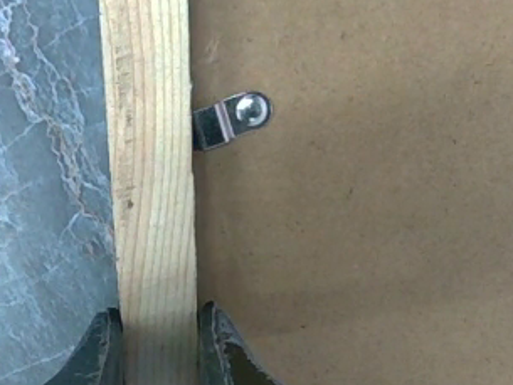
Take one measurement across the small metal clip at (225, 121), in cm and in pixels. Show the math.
True size ≈ 1.6 cm
Opposite edges: (193, 134), (270, 103)
Size in the image = √((270 − 193)² + (134 − 103)²) = 83 px
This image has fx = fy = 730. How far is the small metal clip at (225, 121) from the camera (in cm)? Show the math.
Depth = focal length × true size ÷ size in the image = 730 × 1.6 ÷ 83 = 14.1 cm
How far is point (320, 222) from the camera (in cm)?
14.7
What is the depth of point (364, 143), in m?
0.143
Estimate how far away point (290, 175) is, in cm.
14.4
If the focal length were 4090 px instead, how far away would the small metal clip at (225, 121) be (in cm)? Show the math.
Depth = focal length × true size ÷ size in the image = 4090 × 1.6 ÷ 83 = 78.8 cm
